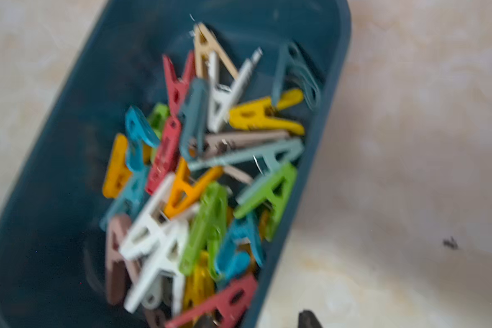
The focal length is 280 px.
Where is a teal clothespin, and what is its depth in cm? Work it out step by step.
Position in the image: (292, 66)
Opposite edges: (275, 73), (315, 77)
Apparent size = sqrt((315 - 275)^2 + (77 - 73)^2) = 40 px
Actual size ≈ 3.0 cm
Distance from the camera = focal length * actual size / apparent size = 280 * 3.0 / 40 = 21.0 cm
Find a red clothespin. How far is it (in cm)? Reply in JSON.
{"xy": [230, 301], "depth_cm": 16.5}
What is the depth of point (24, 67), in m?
0.289
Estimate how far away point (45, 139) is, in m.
0.174
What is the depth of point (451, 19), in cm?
20.9
